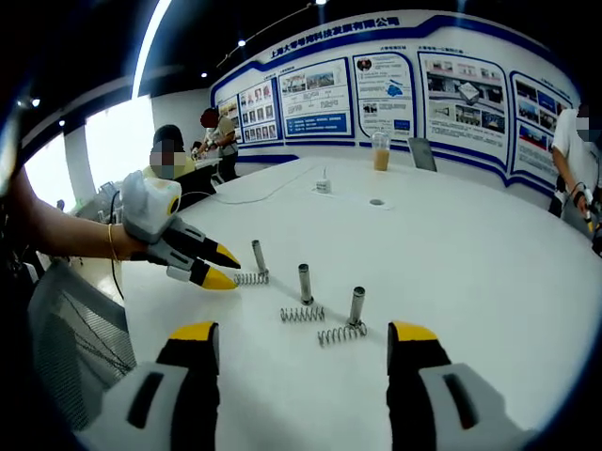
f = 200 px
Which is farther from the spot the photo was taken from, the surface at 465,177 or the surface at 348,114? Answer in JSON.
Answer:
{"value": "surface at 348,114"}
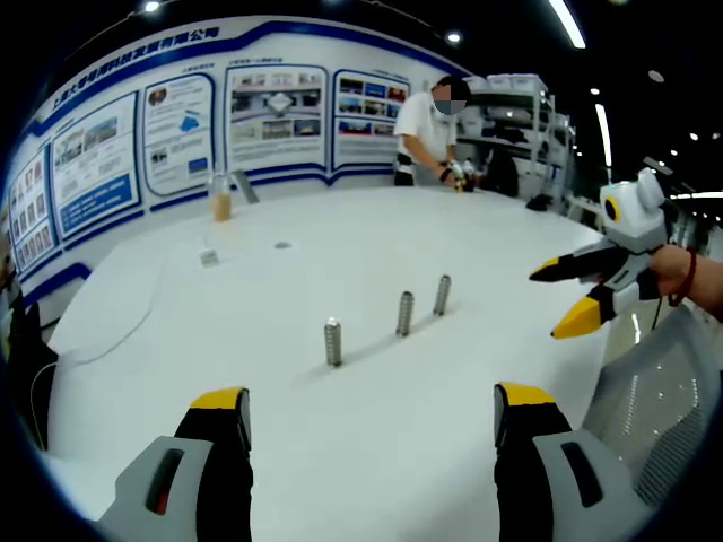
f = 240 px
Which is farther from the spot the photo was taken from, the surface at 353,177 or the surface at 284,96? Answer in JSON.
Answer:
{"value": "surface at 353,177"}
